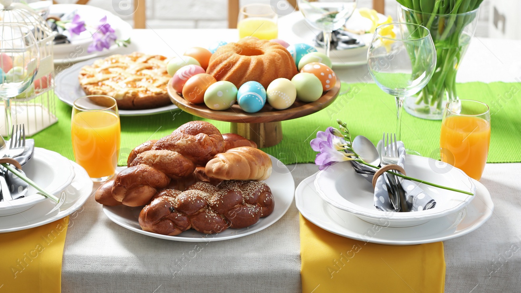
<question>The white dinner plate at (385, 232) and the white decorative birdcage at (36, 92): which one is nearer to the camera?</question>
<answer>The white dinner plate.</answer>
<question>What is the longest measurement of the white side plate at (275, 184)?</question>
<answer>0.9 ft.</answer>
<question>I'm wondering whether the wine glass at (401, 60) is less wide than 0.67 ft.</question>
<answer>Yes.</answer>
